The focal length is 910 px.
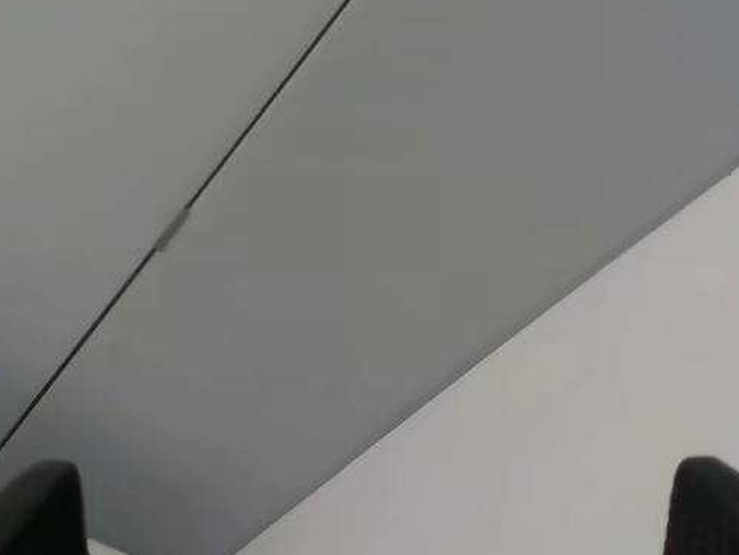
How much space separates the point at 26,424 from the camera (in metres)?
0.828

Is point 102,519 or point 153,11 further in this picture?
point 102,519

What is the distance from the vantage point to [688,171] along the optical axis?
66.4 centimetres

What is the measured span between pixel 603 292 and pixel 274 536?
39.5cm

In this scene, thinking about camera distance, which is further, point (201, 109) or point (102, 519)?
point (102, 519)

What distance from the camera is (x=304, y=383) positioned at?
2.567 feet

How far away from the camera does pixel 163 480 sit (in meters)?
0.858

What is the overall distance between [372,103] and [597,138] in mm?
161

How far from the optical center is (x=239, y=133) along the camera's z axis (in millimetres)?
657

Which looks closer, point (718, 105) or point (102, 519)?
point (718, 105)

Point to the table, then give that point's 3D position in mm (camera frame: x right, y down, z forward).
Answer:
(617, 446), at (158, 108, 592)

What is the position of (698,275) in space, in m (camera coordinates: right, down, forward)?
(0.222, -0.001, 0.626)

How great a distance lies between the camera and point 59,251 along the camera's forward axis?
72.1 cm

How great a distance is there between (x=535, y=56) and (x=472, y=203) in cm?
11.8

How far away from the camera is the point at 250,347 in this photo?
0.765 meters

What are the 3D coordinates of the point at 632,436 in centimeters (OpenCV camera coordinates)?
(16.6, 10.0, 58.7)

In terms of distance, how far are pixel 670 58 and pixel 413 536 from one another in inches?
15.36

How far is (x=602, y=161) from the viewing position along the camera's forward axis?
0.659 metres
